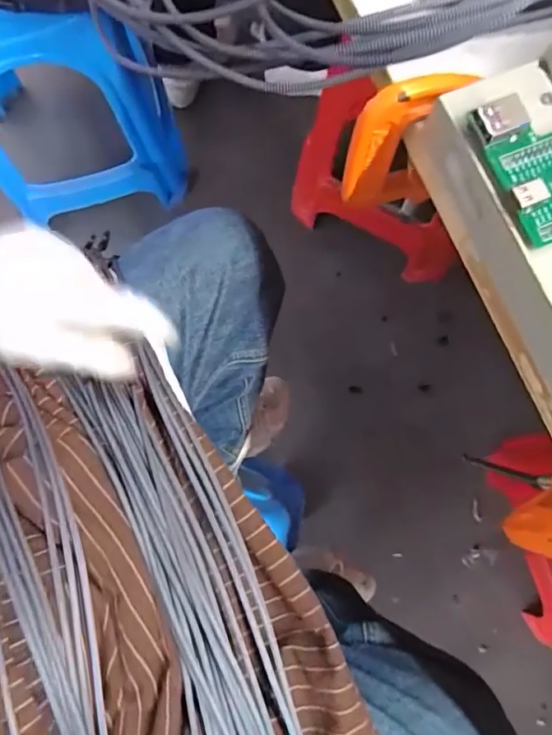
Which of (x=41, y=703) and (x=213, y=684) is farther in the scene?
(x=213, y=684)

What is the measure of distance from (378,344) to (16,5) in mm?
756

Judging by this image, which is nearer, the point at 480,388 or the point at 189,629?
the point at 189,629

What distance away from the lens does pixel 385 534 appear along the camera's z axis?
92.7 centimetres

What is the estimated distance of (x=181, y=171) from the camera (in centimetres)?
102.1

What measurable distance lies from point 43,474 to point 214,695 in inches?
7.12

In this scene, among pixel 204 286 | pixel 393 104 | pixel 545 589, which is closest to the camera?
pixel 393 104

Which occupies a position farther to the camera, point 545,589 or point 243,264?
point 545,589

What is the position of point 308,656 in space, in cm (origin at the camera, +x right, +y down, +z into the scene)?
(2.2, 19.9, 34.9)

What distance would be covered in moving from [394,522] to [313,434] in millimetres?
222

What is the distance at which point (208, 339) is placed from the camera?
41.7cm

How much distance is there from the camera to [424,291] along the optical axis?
968 millimetres

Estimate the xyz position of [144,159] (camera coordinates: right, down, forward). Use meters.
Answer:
(-0.238, -0.376, 0.902)

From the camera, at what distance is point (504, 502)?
87.8 cm

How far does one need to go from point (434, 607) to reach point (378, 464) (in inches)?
10.49

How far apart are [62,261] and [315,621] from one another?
0.281 meters

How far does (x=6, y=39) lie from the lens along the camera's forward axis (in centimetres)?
62.6

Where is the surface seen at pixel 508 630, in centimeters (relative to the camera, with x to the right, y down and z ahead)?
(40.5, 45.9, 88.6)

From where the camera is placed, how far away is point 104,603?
32.9 cm

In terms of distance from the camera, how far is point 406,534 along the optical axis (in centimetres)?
92.0

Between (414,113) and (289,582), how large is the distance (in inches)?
11.49

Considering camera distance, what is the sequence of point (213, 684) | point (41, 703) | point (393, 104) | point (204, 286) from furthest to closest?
point (204, 286) → point (213, 684) → point (41, 703) → point (393, 104)

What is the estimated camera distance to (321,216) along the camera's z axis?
1000 millimetres
